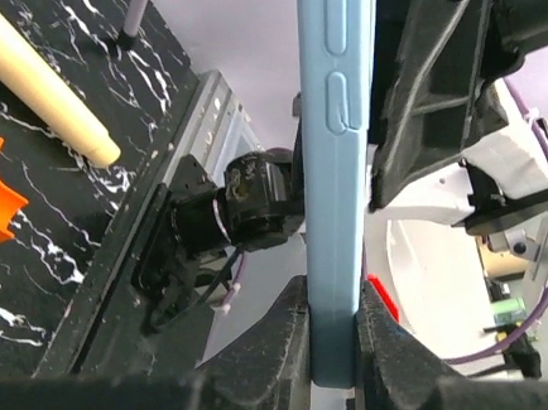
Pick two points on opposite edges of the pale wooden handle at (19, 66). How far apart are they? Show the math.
Real span ~ 3.2 cm
Edges: (3, 82), (35, 52)
Apparent span = sqrt((35 - 3)**2 + (82 - 52)**2) = 44 px
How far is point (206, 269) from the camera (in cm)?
54.5
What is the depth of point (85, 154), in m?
0.41
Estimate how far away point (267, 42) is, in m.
0.68
